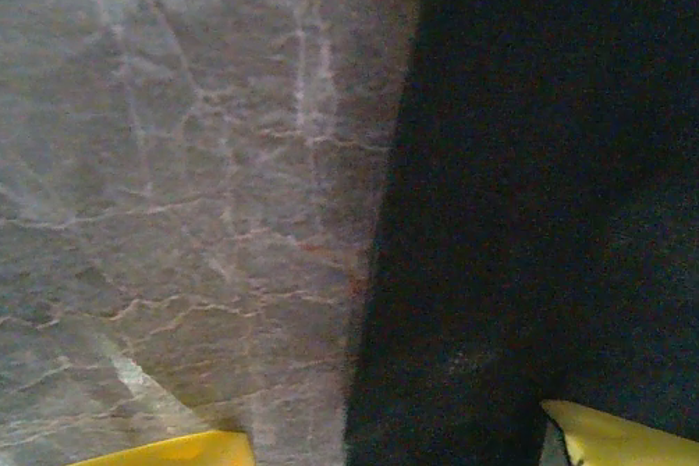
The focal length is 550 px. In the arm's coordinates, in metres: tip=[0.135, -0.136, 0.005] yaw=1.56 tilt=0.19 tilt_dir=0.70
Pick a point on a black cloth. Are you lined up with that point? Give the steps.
Black cloth: pixel (605, 233)
Going straight down, the gripper lands at: (386, 426)
Offset right in the image: about 0.031 m
Offset up in the image: about 0.038 m
Image right, in the arm's axes = (cos(yaw), sin(yaw)) = (cos(1.56), sin(1.56)) = (0.011, 1.000)
Image up, in the arm's axes = (-sin(yaw), cos(yaw)) = (-1.000, 0.011)
Move = offset right * image right + offset up * image up = 0.031 * (0.011, 1.000) + 0.038 * (-1.000, 0.011) = (-0.038, 0.031) m
Target = tip + move = (0.135, -0.136) + (-0.038, 0.031) = (0.097, -0.105) m
Length of the move = sqrt((-0.038)^2 + 0.031^2) = 0.049 m
Lined up (within 0.02 m)? 0.049 >= 0.02, so no
